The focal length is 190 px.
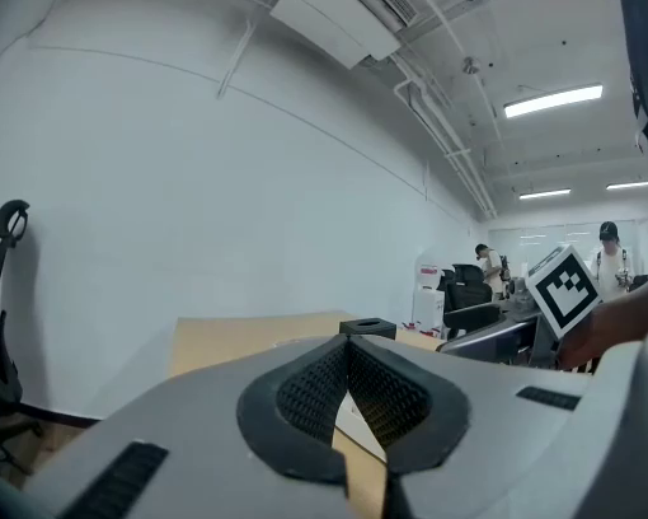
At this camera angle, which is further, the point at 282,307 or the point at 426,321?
the point at 426,321

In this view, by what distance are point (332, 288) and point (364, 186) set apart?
3.003ft

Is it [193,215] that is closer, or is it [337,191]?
[193,215]

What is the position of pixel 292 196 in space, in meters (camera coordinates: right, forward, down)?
(-0.206, 1.196, -0.403)

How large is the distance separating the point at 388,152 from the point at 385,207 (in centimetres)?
66.0

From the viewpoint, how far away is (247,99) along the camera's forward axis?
3.146 ft

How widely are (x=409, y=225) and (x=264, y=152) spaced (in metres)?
1.68

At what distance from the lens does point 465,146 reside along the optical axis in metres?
1.87

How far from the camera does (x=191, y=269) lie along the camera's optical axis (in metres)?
0.88

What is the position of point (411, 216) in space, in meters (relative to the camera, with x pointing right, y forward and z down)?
(1.005, 2.037, -0.487)

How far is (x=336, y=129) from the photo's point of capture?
54.14 inches

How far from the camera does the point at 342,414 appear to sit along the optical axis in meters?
0.30

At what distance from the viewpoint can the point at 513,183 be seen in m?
3.20

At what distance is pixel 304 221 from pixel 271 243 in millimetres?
268

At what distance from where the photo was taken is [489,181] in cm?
333.0

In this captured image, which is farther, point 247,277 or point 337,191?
point 337,191

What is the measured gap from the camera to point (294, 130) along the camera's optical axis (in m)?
1.17

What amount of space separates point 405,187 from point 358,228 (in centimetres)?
96.4

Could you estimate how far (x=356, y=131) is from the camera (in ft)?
4.95

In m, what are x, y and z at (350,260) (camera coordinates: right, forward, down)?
(0.203, 1.492, 0.006)

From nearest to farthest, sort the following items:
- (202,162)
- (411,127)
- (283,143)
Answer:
(202,162) → (283,143) → (411,127)

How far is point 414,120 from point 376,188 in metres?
1.67

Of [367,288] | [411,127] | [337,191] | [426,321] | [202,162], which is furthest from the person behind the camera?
[411,127]
